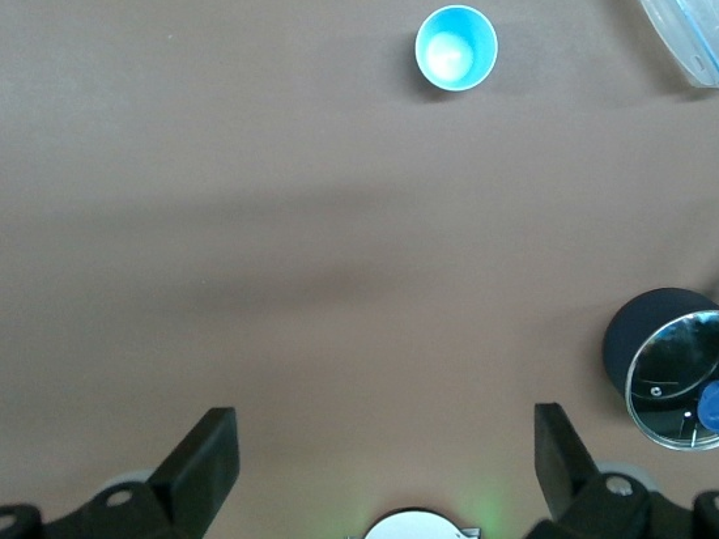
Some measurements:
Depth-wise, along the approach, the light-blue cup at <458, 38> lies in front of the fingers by 388 mm.
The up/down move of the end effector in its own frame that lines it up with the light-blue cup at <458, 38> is 212 mm up.
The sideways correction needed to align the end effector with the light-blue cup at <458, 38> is 52 mm right.
